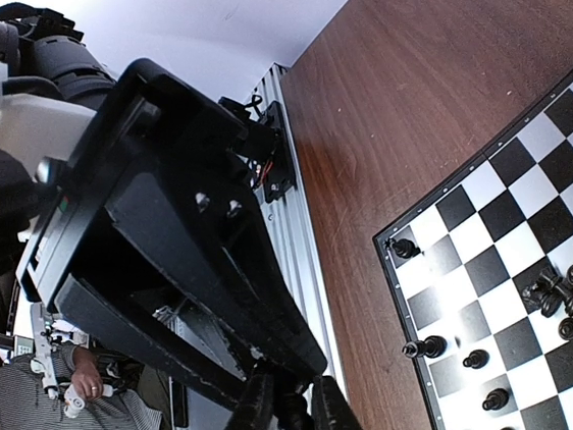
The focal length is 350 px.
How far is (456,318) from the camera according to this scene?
247mm

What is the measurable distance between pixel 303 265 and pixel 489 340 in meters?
0.268

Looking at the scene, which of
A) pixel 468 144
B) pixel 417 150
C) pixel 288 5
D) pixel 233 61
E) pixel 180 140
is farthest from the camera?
pixel 233 61

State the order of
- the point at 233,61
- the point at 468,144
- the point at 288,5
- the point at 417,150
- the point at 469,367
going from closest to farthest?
1. the point at 469,367
2. the point at 468,144
3. the point at 417,150
4. the point at 288,5
5. the point at 233,61

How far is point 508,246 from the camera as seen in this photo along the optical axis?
22.6 cm

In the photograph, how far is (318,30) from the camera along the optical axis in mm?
609

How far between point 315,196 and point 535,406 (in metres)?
0.361

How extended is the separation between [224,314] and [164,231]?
27mm

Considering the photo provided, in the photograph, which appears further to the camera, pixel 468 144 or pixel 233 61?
pixel 233 61

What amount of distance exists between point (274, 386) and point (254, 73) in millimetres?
697

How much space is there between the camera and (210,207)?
0.369 feet

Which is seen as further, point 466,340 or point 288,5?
point 288,5

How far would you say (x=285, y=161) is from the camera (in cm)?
53.4

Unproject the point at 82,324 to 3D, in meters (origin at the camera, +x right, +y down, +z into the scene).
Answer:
(-0.066, 0.036, 0.095)

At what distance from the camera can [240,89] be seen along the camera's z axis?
0.723m

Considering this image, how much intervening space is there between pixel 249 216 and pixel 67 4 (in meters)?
0.647

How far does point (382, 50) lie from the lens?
0.415m

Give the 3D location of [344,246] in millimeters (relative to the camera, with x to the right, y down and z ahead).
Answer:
(67, 36, 399)

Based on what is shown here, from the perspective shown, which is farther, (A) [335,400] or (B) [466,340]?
(B) [466,340]

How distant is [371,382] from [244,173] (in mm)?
278

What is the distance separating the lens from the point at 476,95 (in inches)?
11.36

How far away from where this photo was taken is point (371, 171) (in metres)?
0.389

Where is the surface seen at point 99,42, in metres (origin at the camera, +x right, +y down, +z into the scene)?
(-0.369, -0.338, 0.554)
